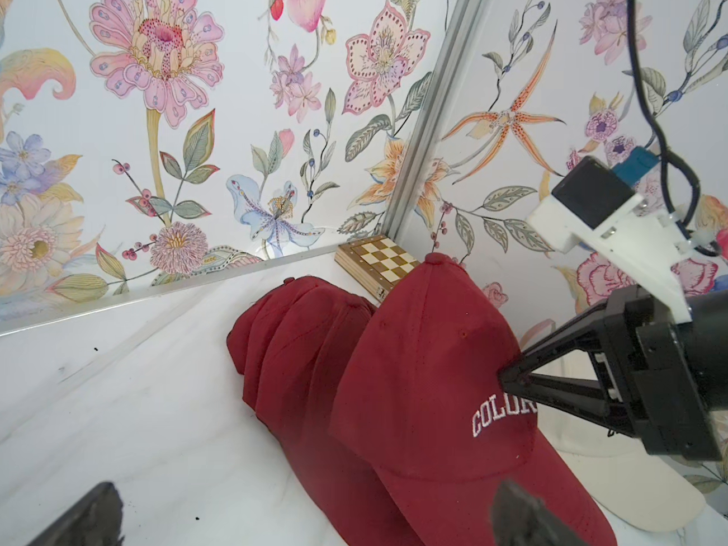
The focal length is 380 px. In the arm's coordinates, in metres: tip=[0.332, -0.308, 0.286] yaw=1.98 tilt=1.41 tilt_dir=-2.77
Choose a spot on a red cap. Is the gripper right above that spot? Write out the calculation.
Red cap: at (426, 417)
Where the gripper would land: below the image
Gap right in the image: about 0.103 m
Gap up in the image: about 0.112 m
Image right, in the arm's axes = (cos(yaw), sin(yaw)) = (cos(1.98), sin(1.98)) = (-0.398, 0.917)
Image up, in the arm's axes = (-sin(yaw), cos(yaw)) = (-0.917, -0.398)
Move = gap right * image right + gap up * image up = 0.103 * (-0.398, 0.917) + 0.112 * (-0.917, -0.398) = (-0.144, 0.050) m
Goal = tip + move = (0.332, -0.308) + (-0.144, 0.050) = (0.188, -0.258) m
Length of the move = sqrt((-0.144)^2 + 0.050^2) = 0.152 m
Lined up (within 0.02 m)? 0.152 >= 0.02, so no
